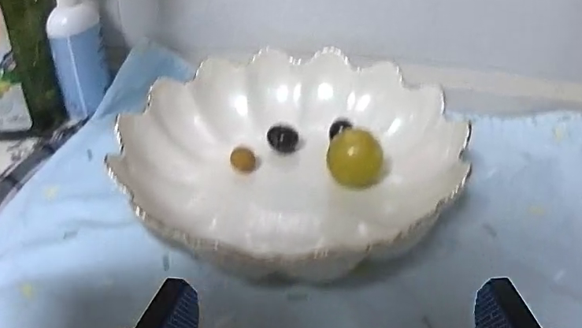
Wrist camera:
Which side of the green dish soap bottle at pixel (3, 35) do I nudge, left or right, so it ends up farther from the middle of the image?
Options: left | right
right

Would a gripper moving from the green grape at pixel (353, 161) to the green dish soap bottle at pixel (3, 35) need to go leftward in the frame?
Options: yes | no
yes

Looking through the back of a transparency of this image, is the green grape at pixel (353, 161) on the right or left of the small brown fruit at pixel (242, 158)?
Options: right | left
left

